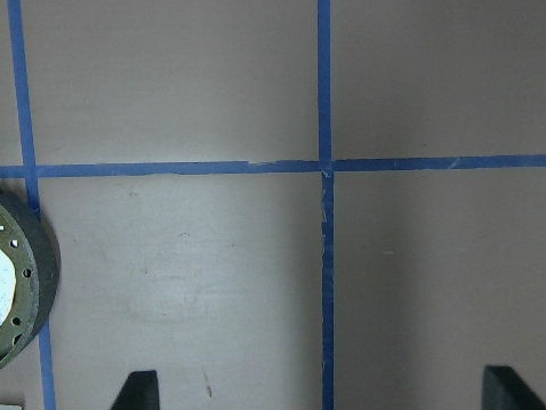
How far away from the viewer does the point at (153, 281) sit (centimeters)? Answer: 44.6 cm
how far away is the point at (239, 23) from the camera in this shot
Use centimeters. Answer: 40.8 cm
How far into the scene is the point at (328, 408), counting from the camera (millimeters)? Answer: 467 mm
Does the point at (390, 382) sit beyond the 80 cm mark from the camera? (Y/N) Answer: N
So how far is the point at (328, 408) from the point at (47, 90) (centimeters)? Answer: 35.4 cm
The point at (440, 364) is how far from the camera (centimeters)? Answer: 46.0 cm
